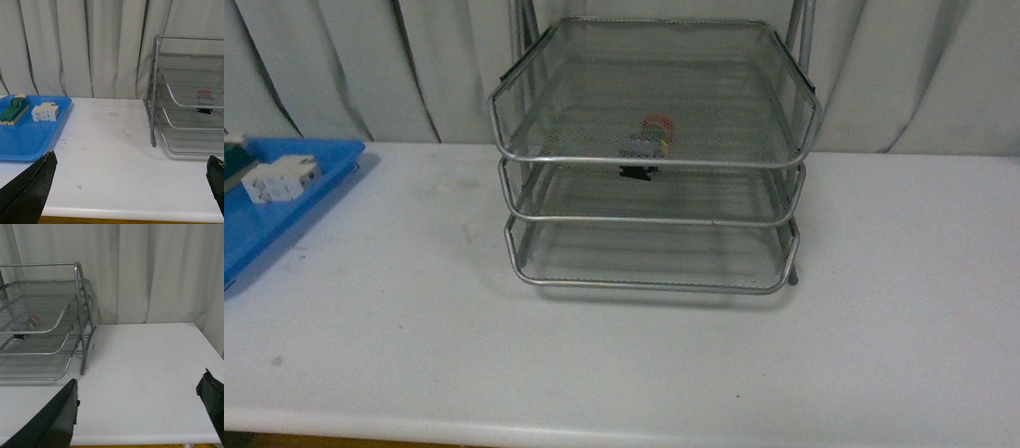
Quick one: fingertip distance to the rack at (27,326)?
40.6 cm.
